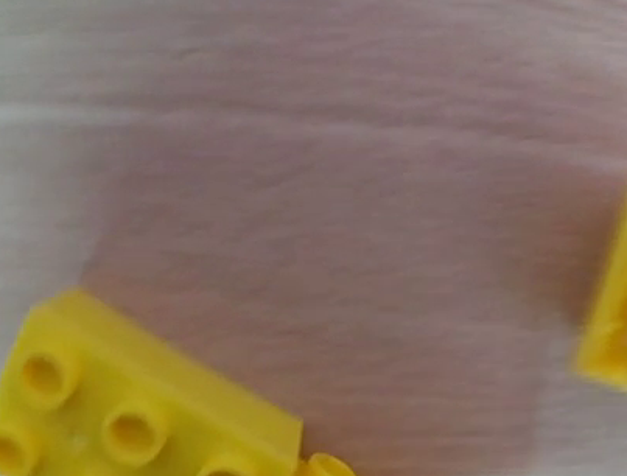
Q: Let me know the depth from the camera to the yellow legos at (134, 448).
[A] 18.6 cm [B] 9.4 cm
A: B
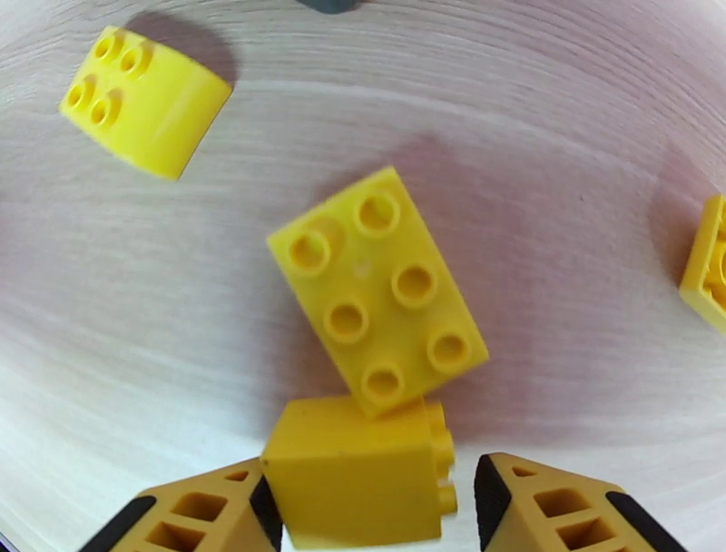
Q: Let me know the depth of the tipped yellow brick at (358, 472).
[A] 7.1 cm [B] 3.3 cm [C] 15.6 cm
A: A
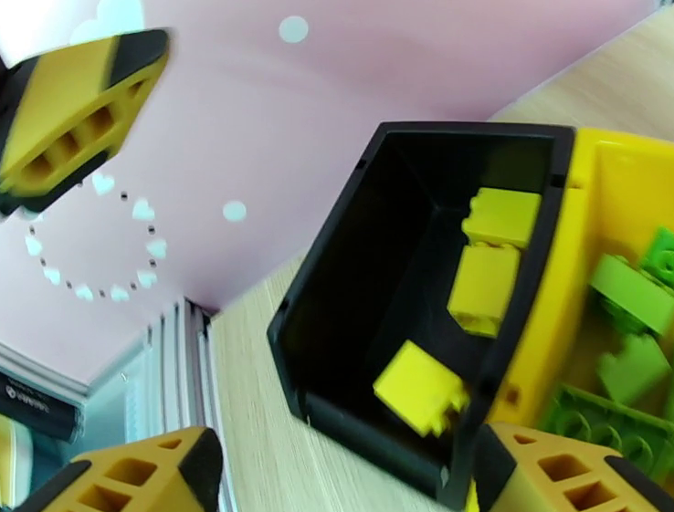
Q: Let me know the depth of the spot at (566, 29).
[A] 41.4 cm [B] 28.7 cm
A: B
